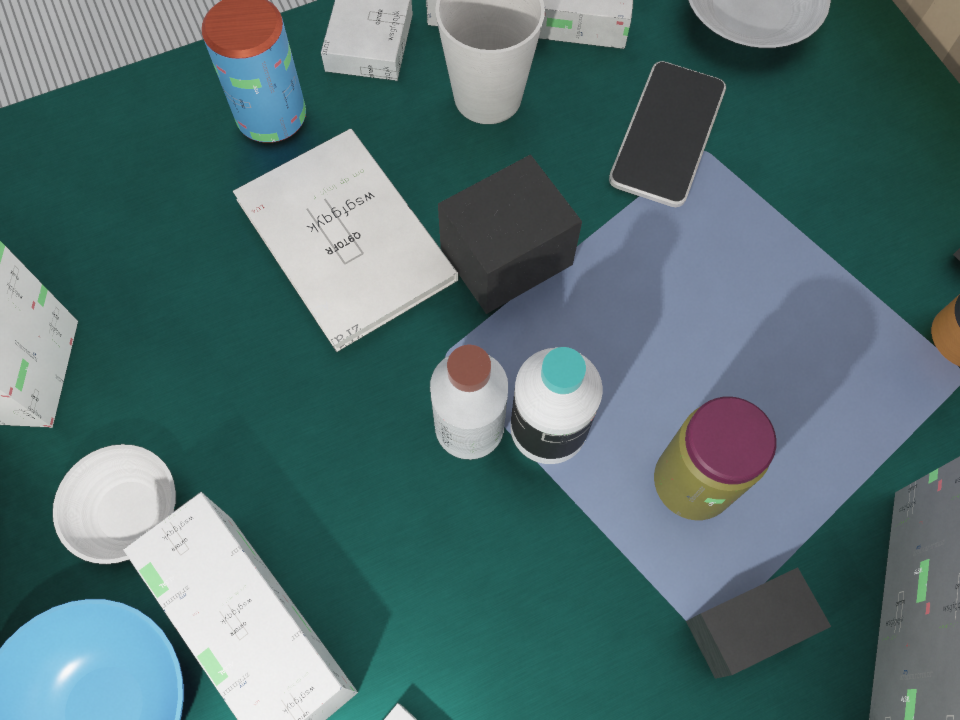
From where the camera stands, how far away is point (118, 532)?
69.9 cm

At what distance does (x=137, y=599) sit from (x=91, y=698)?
0.074 metres

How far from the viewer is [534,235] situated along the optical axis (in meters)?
0.719

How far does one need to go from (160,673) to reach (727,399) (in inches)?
17.63

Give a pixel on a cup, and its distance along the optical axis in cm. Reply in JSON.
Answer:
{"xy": [489, 72], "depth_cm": 76.8}

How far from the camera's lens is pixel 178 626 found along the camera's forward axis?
23.34 inches

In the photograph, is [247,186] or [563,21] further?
[563,21]

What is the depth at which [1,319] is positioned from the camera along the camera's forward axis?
2.131 ft

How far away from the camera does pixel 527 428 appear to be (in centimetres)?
66.8

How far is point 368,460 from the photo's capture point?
0.726 m

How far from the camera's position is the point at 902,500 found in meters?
0.701

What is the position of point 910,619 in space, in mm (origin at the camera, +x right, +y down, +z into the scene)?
(301, 181, 632)

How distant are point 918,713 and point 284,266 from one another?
1.897 ft

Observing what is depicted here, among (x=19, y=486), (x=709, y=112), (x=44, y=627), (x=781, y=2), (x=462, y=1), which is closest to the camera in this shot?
(x=44, y=627)

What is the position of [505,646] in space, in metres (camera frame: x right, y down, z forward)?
(0.019, 0.213, 0.673)

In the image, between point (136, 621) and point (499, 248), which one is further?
point (499, 248)

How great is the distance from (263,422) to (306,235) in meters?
0.169

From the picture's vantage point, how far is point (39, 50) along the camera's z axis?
1.783 metres
